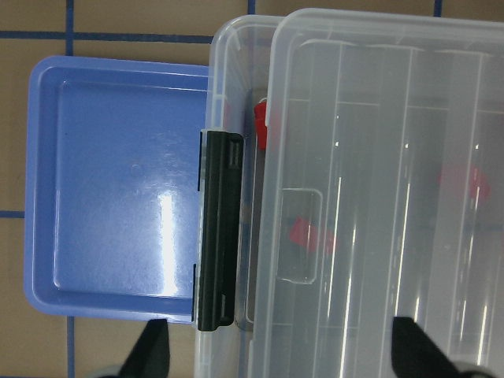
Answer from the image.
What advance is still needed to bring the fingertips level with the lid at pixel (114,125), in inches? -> Roughly 13.4 inches ahead of the tips.
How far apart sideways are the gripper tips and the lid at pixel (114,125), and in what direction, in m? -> Around 0.199 metres left.
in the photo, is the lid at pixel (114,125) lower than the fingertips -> No.
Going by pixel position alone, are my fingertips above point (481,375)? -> Yes.
